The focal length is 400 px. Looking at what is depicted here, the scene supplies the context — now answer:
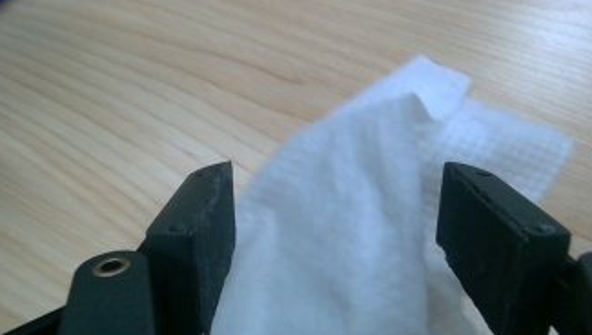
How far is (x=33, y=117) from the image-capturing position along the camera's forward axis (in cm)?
15.7

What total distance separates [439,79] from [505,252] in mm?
96

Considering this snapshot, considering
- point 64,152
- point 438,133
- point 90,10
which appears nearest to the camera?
point 438,133

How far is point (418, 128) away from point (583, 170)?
5.6cm

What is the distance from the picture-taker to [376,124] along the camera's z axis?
139 millimetres

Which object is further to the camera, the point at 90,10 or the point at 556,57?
the point at 90,10

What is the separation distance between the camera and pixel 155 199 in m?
0.134

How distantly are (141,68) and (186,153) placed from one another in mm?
51

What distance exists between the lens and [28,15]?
0.629 ft

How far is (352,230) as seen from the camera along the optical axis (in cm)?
11.2

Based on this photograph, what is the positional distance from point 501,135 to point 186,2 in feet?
0.494

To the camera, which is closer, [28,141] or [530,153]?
[530,153]

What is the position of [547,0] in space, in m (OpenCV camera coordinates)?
(0.113, -0.075, 0.173)

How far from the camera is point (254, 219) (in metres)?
0.112

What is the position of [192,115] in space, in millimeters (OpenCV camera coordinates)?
(-40, -20, 152)

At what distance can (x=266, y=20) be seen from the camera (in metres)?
0.178

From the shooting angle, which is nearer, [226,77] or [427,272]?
[427,272]

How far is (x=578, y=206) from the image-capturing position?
12.2cm

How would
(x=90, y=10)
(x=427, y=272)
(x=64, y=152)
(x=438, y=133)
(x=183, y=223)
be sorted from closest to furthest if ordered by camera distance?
(x=183, y=223) < (x=427, y=272) < (x=438, y=133) < (x=64, y=152) < (x=90, y=10)

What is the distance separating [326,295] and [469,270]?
4.2 centimetres

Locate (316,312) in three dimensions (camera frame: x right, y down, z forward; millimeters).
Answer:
(6, 41, 111)

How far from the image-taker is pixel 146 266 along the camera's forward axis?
0.065 metres
